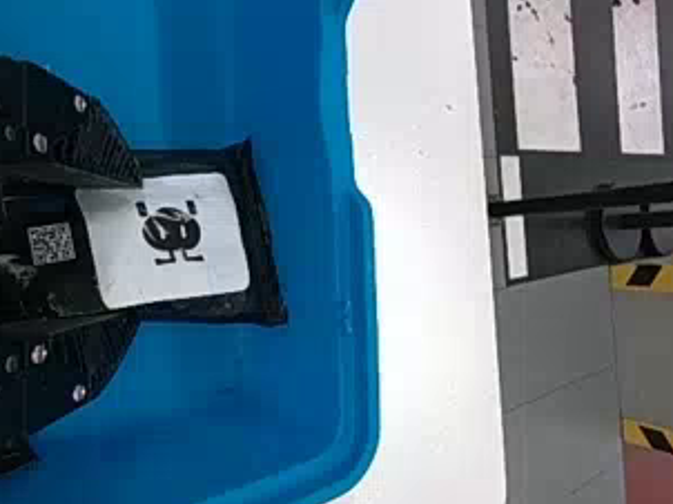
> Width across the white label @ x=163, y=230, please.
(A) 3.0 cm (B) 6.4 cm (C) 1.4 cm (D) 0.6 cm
B
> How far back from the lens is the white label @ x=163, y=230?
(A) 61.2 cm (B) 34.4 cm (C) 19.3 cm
C
